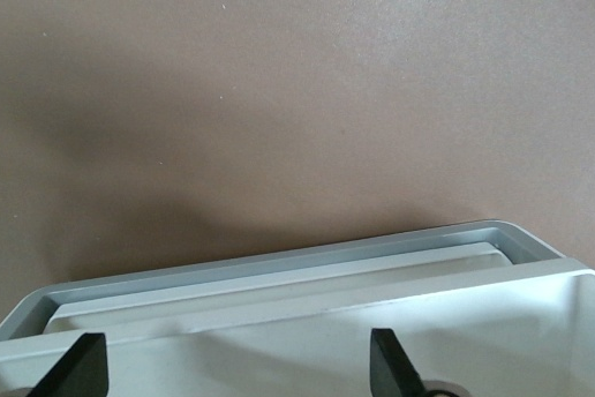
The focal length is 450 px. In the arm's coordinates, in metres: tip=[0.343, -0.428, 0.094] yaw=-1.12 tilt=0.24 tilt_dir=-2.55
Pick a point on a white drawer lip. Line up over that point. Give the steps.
White drawer lip: at (278, 345)
Where the gripper would land: (242, 336)
Gap right in the picture ≈ 0.013 m
Gap up in the picture ≈ -0.004 m
Picture right, in the arm's axes = (cos(yaw), sin(yaw)) = (cos(-1.12), sin(-1.12)) = (0.436, -0.900)
Picture up, in the arm's axes = (-sin(yaw), cos(yaw)) = (0.900, 0.436)
Move = gap right * picture right + gap up * picture up = 0.013 * (0.436, -0.900) + (-0.004) * (0.900, 0.436) = (0.002, -0.013) m
Goal = tip + move = (0.343, -0.428) + (0.002, -0.013) = (0.345, -0.441) m
Length of the move = sqrt(0.002^2 + (-0.013)^2) = 0.013 m
Lined up to begin with (within 0.02 m)? 0.013 < 0.02, so yes
